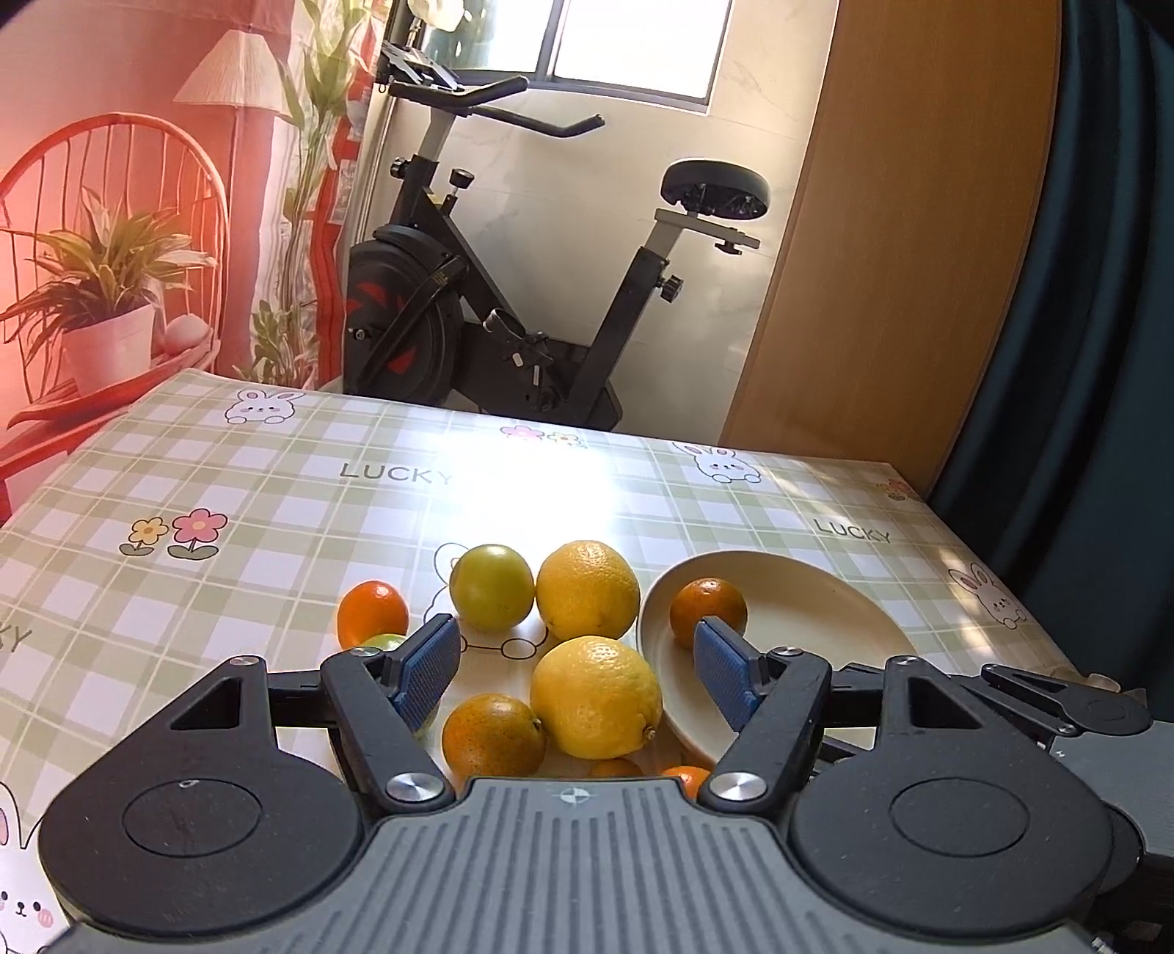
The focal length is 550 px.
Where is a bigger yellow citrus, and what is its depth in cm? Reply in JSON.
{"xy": [588, 589], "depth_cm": 27.3}
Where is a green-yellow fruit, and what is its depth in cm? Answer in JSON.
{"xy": [492, 588], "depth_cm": 27.4}
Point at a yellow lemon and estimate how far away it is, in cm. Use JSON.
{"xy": [595, 698], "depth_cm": 21.2}
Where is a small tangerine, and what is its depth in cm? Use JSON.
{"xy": [371, 613], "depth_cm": 24.7}
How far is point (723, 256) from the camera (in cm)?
128.5
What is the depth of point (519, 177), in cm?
124.3
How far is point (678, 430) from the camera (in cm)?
151.3
